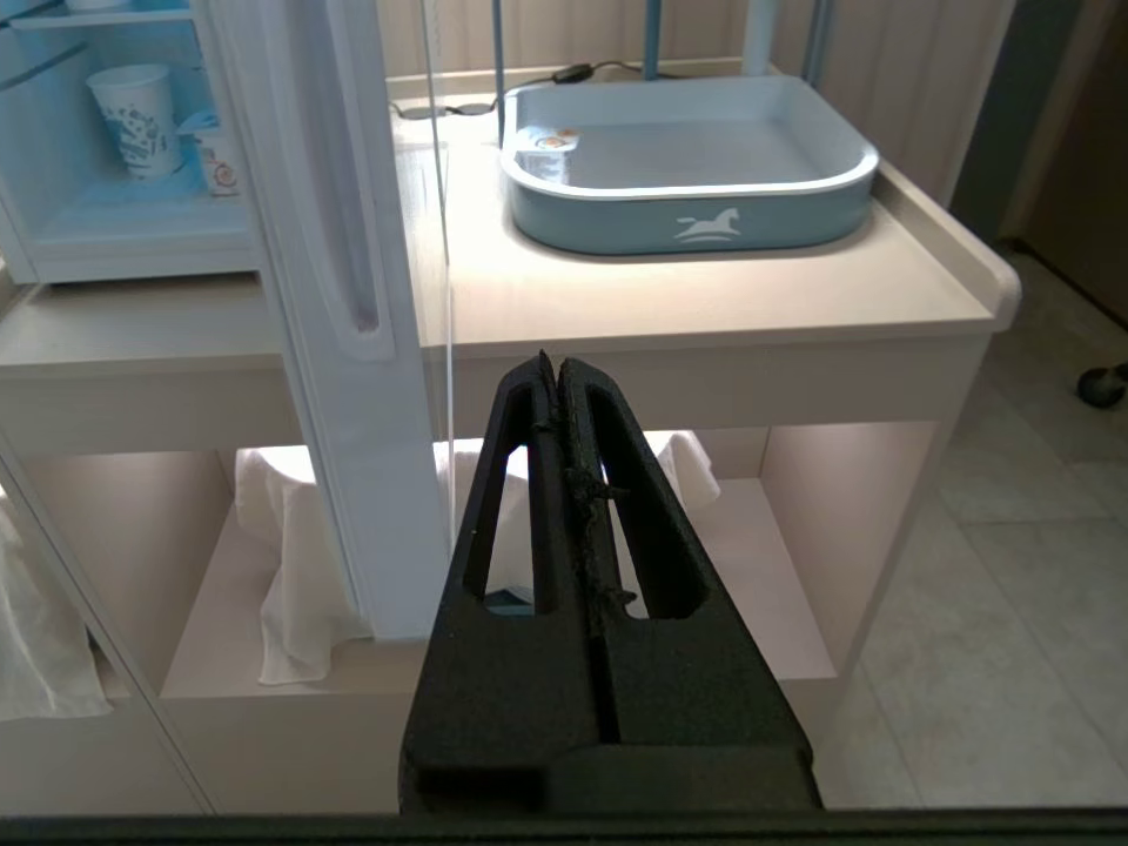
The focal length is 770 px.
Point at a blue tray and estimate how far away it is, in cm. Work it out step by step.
Position in the image: (689, 212)
Opposite edges: (501, 173), (878, 158)
Apparent size = √((878 - 501)² + (173 - 158)²) = 377 px
Actual size ≈ 33.7 cm
Distance from the camera = focal length · actual size / apparent size = 770 · 33.7 / 377 = 68.8 cm
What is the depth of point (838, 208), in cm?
66.3
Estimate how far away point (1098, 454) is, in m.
1.674
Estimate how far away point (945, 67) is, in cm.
109.7
